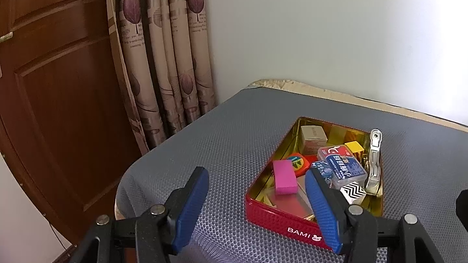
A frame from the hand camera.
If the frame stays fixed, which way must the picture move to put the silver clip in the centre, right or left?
Left.
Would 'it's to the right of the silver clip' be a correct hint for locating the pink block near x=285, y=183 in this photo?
No.
